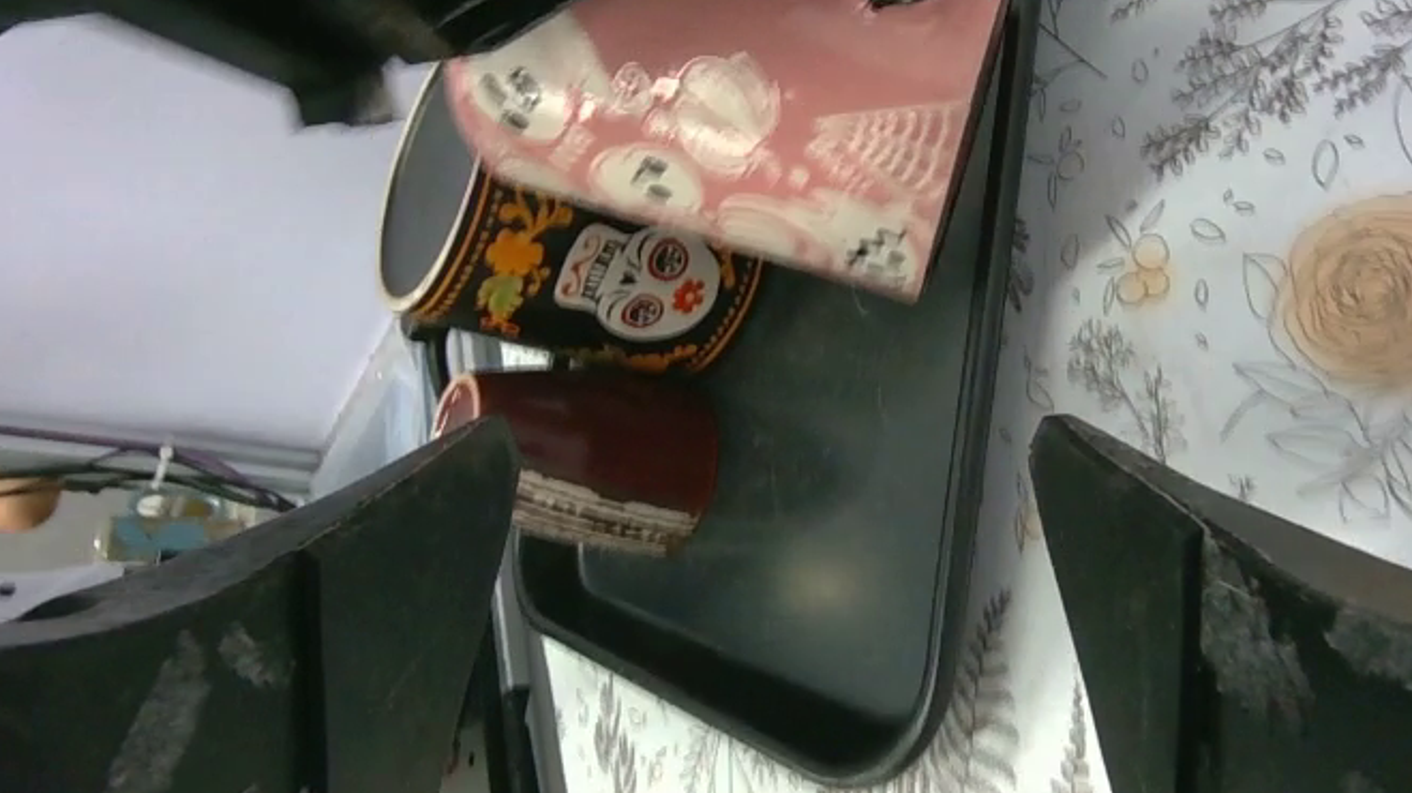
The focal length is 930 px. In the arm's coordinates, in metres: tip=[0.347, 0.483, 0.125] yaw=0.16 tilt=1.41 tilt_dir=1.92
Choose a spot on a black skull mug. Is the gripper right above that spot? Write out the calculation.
Black skull mug: at (590, 273)
Going straight down, the gripper lands at: (1128, 531)
Gap right in the image ≈ -0.136 m
Gap up in the image ≈ 0.098 m
Image right, in the arm's axes = (cos(yaw), sin(yaw)) = (cos(0.16), sin(0.16)) = (0.987, 0.159)
Image up, in the arm's axes = (-sin(yaw), cos(yaw)) = (-0.159, 0.987)
Move = gap right × image right + gap up × image up = -0.136 × (0.987, 0.159) + 0.098 × (-0.159, 0.987) = (-0.150, 0.075) m
New position = tip + move = (0.347, 0.483) + (-0.150, 0.075) = (0.197, 0.558) m
Distance to move = √((-0.150)² + 0.075²) = 0.168 m
Lined up (within 0.02 m)? 0.168 ≥ 0.02, so no
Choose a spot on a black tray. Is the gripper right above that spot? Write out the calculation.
Black tray: at (890, 526)
Going straight down, the gripper lands at: (1128, 531)
Gap right in the image ≈ -0.074 m
Gap up in the image ≈ 0.014 m
Image right, in the arm's axes = (cos(yaw), sin(yaw)) = (cos(0.16), sin(0.16)) = (0.987, 0.159)
Image up, in the arm's axes = (-sin(yaw), cos(yaw)) = (-0.159, 0.987)
Move = gap right × image right + gap up × image up = -0.074 × (0.987, 0.159) + 0.014 × (-0.159, 0.987) = (-0.075, 0.002) m
New position = tip + move = (0.347, 0.483) + (-0.075, 0.002) = (0.272, 0.485) m
Distance to move = √((-0.075)² + 0.002²) = 0.075 m
Lined up (within 0.02 m)? 0.075 ≥ 0.02, so no
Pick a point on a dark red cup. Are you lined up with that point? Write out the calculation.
Dark red cup: at (603, 451)
Going straight down, the gripper lands at: (1128, 531)
Gap right in the image ≈ -0.160 m
Gap up in the image ≈ 0.048 m
Image right, in the arm's axes = (cos(yaw), sin(yaw)) = (cos(0.16), sin(0.16)) = (0.987, 0.159)
Image up, in the arm's axes = (-sin(yaw), cos(yaw)) = (-0.159, 0.987)
Move = gap right × image right + gap up × image up = -0.160 × (0.987, 0.159) + 0.048 × (-0.159, 0.987) = (-0.166, 0.022) m
New position = tip + move = (0.347, 0.483) + (-0.166, 0.022) = (0.181, 0.505) m
Distance to move = √((-0.166)² + 0.022²) = 0.167 m
Lined up (within 0.02 m)? 0.167 ≥ 0.02, so no
